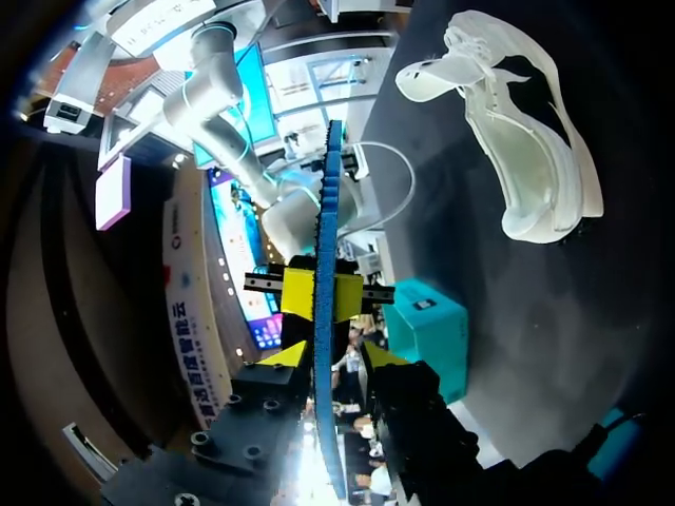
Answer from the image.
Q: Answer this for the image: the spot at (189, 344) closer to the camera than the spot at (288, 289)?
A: Nope.
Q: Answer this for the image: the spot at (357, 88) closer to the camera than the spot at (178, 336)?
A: Yep.
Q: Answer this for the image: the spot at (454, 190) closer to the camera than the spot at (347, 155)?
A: Yep.
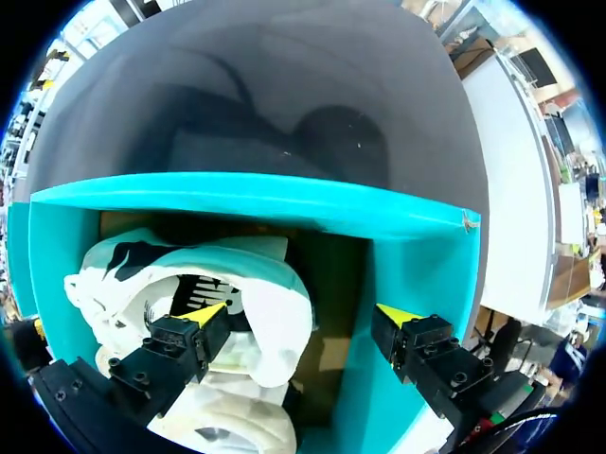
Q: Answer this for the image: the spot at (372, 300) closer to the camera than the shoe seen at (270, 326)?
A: Nope.
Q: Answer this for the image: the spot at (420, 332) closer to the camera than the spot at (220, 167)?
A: Yep.
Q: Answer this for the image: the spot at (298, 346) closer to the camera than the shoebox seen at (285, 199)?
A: Nope.
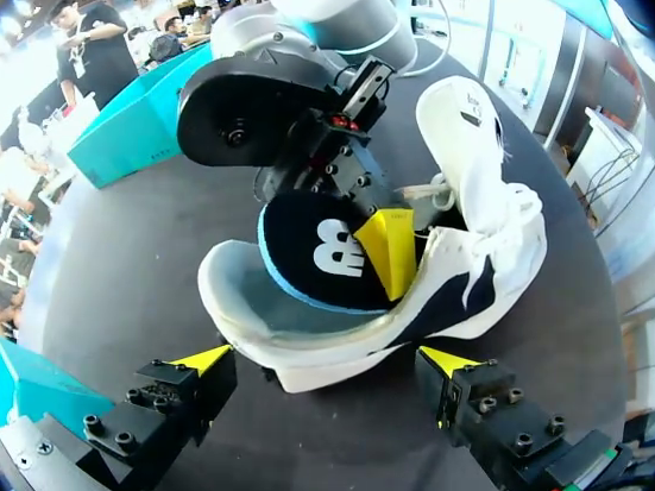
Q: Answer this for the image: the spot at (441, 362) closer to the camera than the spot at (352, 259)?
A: Yep.
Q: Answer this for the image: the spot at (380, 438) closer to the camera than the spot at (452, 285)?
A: Nope.
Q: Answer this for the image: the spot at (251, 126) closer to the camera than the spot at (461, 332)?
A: Yep.
